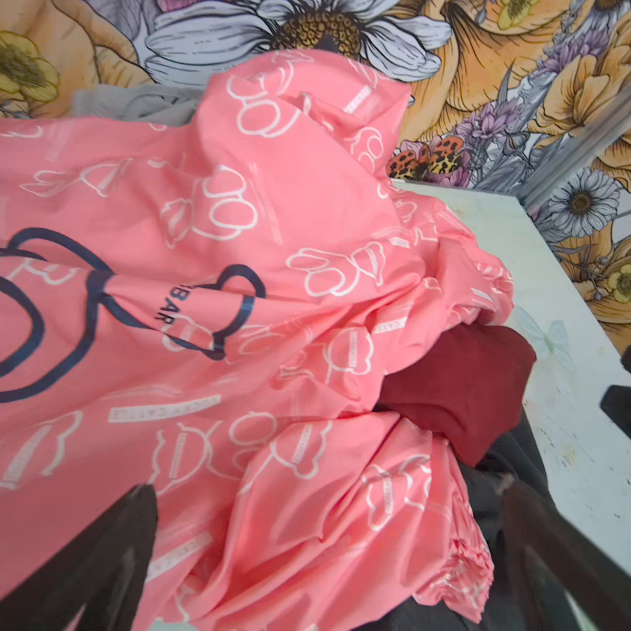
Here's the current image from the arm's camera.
Operator: Relative to my fingertips, how far to the side is the pink garment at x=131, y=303? (in centimetres)
Robot: 9.5cm left
Operator: State the lateral offset of the grey cloth at x=149, y=103 with respect to the gripper tips. (in centimetres)
Robot: 16.3cm left
Operator: Camera frame question: should the TCP go up or down to point at the grey cloth at x=149, y=103?
Robot: Up
Operator: From the camera's perspective on the wrist, up or down to point at the pink garment?
Robot: Up
